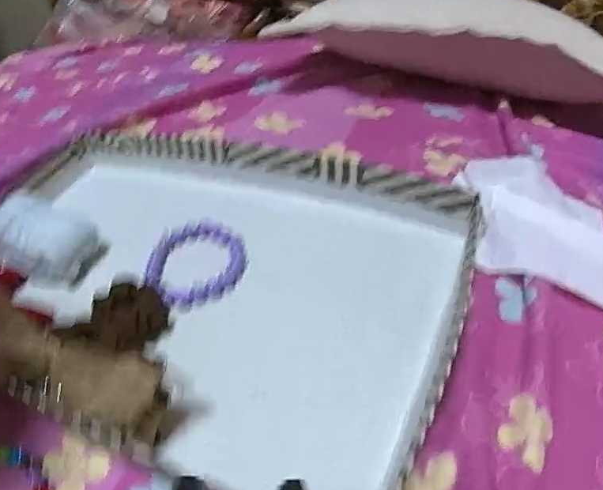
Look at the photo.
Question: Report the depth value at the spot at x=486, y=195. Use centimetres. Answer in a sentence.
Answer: Looking through the camera, the spot at x=486, y=195 is about 31.8 cm away.

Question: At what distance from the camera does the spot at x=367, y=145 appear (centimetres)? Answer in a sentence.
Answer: Measured from the camera, the spot at x=367, y=145 is 42.4 cm away.

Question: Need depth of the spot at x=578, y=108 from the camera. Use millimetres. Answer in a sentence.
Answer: The distance from the camera to the spot at x=578, y=108 is 503 mm.

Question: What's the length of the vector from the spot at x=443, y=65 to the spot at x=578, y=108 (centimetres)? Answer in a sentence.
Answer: The direct distance between the spot at x=443, y=65 and the spot at x=578, y=108 works out to 18.1 cm.

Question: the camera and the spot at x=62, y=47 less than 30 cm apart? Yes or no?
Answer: No

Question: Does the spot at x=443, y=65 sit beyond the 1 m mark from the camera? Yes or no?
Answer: No

